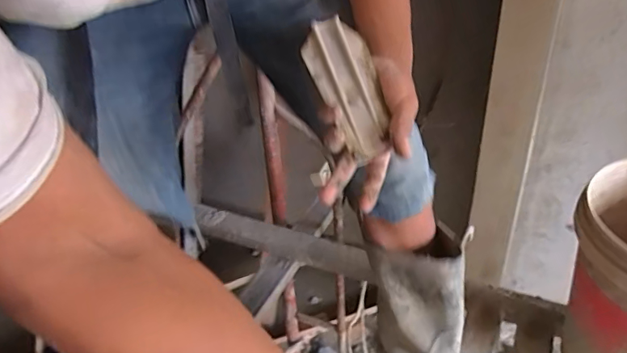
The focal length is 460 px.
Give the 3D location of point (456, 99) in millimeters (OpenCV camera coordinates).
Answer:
(422, -224, 1297)

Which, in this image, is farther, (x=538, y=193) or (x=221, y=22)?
(x=538, y=193)

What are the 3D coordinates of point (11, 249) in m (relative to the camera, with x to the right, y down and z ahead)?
(-0.139, 0.033, 0.235)

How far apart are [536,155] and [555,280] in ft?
1.768

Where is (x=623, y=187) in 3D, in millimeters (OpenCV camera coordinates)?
(546, 18, 757)

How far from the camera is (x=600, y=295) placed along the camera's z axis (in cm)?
66.0

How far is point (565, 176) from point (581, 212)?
0.939 m

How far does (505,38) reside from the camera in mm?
1129

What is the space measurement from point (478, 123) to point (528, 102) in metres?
0.145

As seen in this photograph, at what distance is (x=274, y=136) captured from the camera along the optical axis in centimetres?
120.4

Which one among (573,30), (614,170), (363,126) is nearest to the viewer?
(363,126)

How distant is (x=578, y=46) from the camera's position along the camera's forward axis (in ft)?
4.283

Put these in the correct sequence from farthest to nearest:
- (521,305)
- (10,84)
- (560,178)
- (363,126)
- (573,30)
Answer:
(560,178) → (573,30) → (521,305) → (363,126) → (10,84)

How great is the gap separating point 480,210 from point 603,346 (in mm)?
772

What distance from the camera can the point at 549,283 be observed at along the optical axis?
5.743 ft

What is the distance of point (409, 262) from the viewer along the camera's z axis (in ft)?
2.050

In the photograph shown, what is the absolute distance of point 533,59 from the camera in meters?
1.109

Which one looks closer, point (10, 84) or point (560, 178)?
point (10, 84)

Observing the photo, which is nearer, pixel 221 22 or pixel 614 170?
pixel 221 22

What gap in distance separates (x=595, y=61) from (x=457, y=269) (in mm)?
1061

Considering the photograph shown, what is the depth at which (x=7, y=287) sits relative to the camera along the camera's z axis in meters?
0.241

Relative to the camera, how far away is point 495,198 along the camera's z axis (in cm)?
137.6

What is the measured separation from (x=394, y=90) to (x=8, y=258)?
367 millimetres
